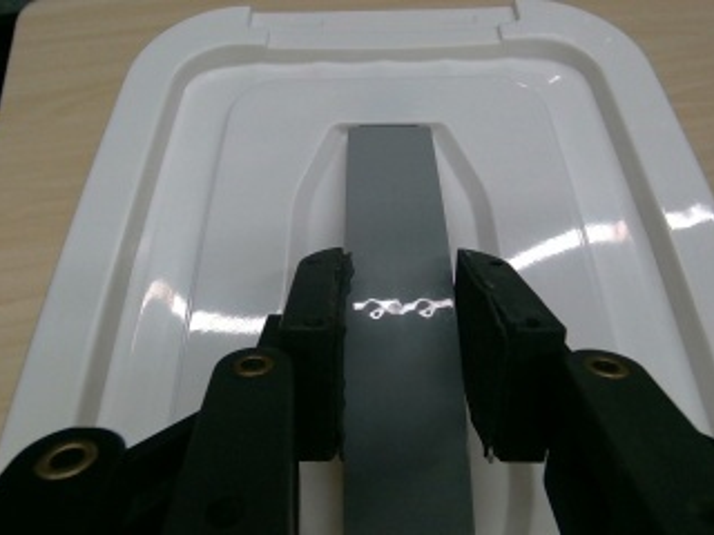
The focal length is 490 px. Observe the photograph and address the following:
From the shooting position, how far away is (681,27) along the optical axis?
0.32m

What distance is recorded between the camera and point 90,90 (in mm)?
284

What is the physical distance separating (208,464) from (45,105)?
30.2 cm

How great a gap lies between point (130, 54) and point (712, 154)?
13.70 inches

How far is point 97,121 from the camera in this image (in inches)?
10.73

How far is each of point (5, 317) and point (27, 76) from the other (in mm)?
160

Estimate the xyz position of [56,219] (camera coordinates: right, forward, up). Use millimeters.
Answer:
(-150, 241, 24)

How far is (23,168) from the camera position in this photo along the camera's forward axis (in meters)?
0.26

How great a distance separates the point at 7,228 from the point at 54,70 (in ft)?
0.37

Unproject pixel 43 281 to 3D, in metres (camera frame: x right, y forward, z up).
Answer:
(-0.146, 0.225, -0.007)

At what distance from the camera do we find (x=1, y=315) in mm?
217

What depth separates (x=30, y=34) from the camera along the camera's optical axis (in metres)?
0.31

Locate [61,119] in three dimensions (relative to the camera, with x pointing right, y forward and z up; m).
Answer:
(-0.168, 0.273, 0.084)

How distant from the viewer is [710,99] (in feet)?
0.95

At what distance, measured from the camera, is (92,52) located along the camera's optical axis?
0.984 ft

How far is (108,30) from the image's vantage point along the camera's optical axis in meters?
0.31

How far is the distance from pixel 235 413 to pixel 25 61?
33.4 cm
